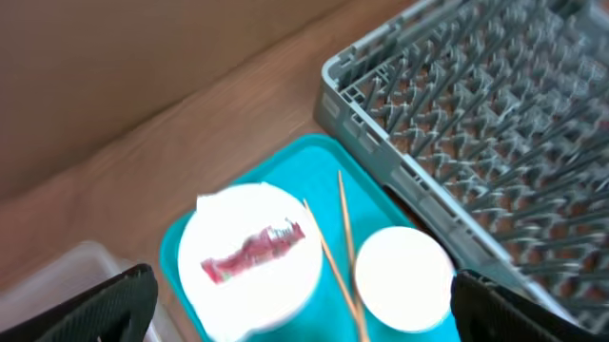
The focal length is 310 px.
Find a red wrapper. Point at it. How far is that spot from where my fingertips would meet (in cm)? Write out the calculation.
Where the fingertips would meet: at (303, 281), depth ≈ 9.5 cm
Red wrapper: at (267, 245), depth ≈ 39.9 cm
Ahead = object depth − fingertip depth = 39.9 − 9.5 = 30.4 cm
Right of the fingertips ≈ -4.9 cm
Down from the fingertips ≈ 6.1 cm
Distance = √(ahead² + right² + down²) = √(30.4² + (-4.9)² + 6.1²) = 31.4 cm
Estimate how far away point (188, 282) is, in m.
0.393
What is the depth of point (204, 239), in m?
0.414
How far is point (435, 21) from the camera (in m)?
0.532
